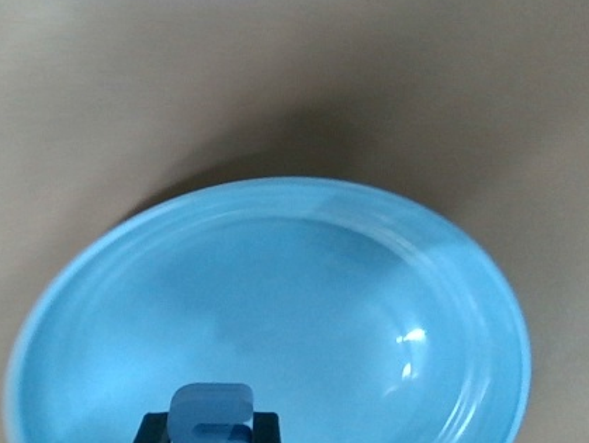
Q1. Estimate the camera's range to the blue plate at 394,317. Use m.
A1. ~0.218m

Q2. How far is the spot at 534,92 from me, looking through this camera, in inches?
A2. ~7.9in

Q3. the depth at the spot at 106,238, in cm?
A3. ~16.6cm

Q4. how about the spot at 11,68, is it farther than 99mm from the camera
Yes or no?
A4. Yes

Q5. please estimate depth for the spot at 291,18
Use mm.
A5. ~178mm

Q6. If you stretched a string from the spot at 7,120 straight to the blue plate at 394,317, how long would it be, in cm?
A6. ~15.9cm

